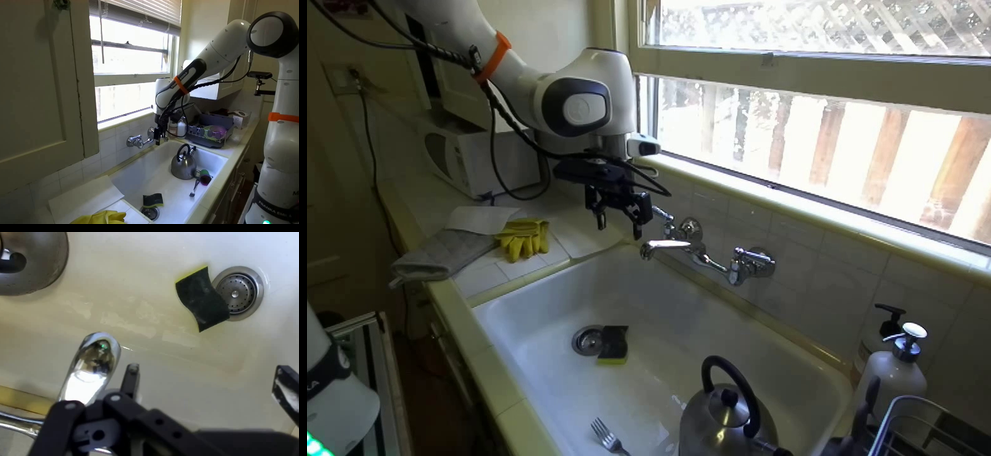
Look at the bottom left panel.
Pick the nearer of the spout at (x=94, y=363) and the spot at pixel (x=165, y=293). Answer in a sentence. Depth-wise, of the spout at (x=94, y=363) and the spot at pixel (x=165, y=293), the nearer is the spout at (x=94, y=363).
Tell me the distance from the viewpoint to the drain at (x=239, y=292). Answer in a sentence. The drain at (x=239, y=292) sits 51.1 centimetres from the camera.
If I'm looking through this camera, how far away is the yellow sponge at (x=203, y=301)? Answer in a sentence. By my estimate, the yellow sponge at (x=203, y=301) is 51.7 centimetres from the camera.
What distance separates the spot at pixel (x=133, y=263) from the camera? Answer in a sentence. From the lens, the spot at pixel (x=133, y=263) is about 49.8 centimetres away.
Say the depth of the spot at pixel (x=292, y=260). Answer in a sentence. The range from the camera to the spot at pixel (x=292, y=260) is 47.7 centimetres.
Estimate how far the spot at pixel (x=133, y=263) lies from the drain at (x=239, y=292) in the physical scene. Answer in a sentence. The straight-line distance between the drain at (x=239, y=292) and the spot at pixel (x=133, y=263) is 22.4 centimetres.
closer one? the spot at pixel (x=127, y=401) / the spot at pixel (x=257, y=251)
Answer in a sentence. In this photo, of the spot at pixel (x=127, y=401) and the spot at pixel (x=257, y=251), the one closer to the camera is the spot at pixel (x=127, y=401).
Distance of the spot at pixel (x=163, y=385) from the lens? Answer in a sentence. Looking through the camera, the spot at pixel (x=163, y=385) is about 52.5 centimetres away.
